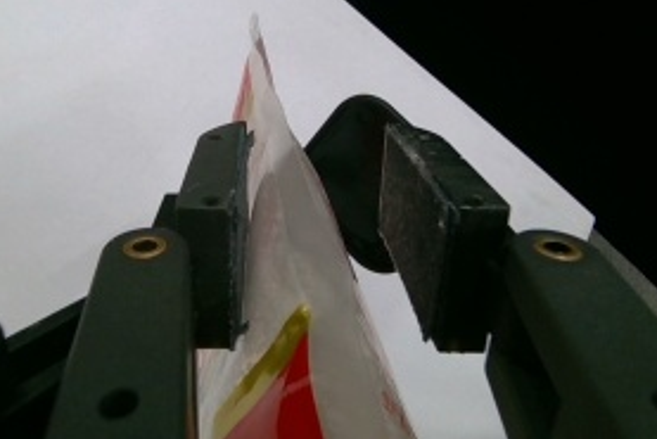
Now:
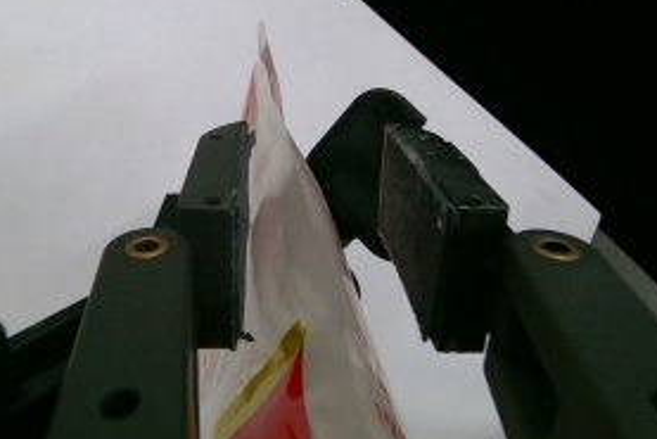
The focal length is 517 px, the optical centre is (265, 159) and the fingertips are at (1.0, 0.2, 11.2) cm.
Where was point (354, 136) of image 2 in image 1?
[338, 143]
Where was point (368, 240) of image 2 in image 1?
[355, 251]
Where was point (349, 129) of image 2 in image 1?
[333, 136]
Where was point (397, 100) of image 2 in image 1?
[382, 107]
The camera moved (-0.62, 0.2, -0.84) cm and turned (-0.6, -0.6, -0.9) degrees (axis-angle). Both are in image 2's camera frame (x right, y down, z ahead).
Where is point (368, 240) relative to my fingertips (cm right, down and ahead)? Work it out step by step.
In image 1: (355, 251)
Lens distortion: small
Corrected for the turn = (355, 251) rotated by (0.6, 0.6, 0.9) degrees = (359, 247)
Shift in x = 359 - 368 = -9 px, too small to triangulate
Depth by eye ≈ 26.0 cm
Right of the camera = (x - centre x) × depth / focal length = (368 - 265) × 26.0 / 517 = 5.2 cm
Down from the camera = (y - centre y) × depth / focal length = (240 - 159) × 26.0 / 517 = 4.1 cm
From the fingertips = (right, down, depth) - fingertips = (5.2, 4.1, 26.0) - (1.0, 0.2, 11.2) = (4.2, 3.9, 14.8) cm
Between the fingers? no
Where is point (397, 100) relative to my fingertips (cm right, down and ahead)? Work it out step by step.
In image 1: (382, 107)
Lens distortion: small
Corrected for the turn = (382, 107) rotated by (0.6, 0.6, 0.9) degrees = (389, 103)
Shift in x = 389 - 397 = -8 px, too small to triangulate
Depth by eye ≈ 22.7 cm
Right of the camera = (x - centre x) × depth / focal length = (397 - 265) × 22.7 / 517 = 5.8 cm
Down from the camera = (y - centre y) × depth / focal length = (100 - 159) × 22.7 / 517 = -2.6 cm
From the fingertips = (right, down, depth) - fingertips = (5.8, -2.6, 22.7) - (1.0, 0.2, 11.2) = (4.8, -2.8, 11.5) cm
Between the fingers? no
